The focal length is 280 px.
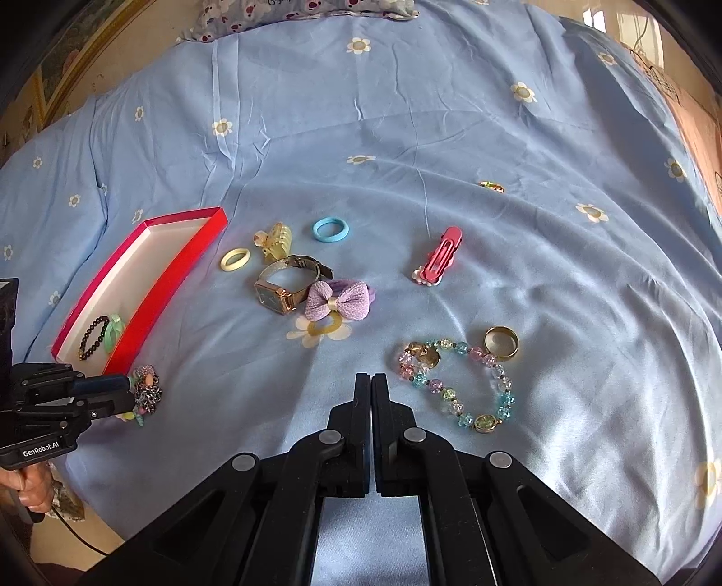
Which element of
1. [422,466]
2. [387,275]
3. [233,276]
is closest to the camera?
[422,466]

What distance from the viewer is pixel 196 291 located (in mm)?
252

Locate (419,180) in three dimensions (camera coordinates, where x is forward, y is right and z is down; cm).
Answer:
(29.8, 6.2, -15.1)

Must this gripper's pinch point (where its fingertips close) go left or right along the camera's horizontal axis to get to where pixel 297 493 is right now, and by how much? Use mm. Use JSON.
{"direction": "left", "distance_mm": 18}

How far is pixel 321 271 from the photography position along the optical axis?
22.8 centimetres

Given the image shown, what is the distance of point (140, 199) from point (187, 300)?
1.857 ft

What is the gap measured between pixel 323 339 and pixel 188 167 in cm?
57.4

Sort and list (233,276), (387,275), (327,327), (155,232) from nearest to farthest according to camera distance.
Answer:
(327,327), (387,275), (233,276), (155,232)

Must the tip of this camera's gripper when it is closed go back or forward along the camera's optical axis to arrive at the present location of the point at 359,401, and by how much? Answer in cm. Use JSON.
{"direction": "back", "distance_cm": 3.1}

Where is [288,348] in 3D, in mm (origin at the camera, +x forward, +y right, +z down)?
(183, -54, 27)

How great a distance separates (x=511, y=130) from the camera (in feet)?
1.132

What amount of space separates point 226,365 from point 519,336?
200mm

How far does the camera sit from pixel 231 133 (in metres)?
0.434

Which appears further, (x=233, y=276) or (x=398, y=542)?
(x=233, y=276)

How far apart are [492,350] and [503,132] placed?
0.399 m

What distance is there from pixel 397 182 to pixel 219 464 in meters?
0.328

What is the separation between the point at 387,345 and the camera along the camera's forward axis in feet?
0.563

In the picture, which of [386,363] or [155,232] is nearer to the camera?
[386,363]

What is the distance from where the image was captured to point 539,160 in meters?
0.323

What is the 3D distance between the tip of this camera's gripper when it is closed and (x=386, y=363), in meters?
0.035

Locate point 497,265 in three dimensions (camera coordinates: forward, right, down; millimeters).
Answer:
(200, 103, -35)

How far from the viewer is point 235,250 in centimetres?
28.8

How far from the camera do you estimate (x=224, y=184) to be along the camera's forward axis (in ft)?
1.509

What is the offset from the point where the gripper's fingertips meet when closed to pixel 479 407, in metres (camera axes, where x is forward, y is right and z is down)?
(0.002, 0.058, 0.015)

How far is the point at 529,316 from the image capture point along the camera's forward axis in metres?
0.165

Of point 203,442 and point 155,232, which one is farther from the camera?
point 155,232

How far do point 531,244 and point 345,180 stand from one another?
246 millimetres
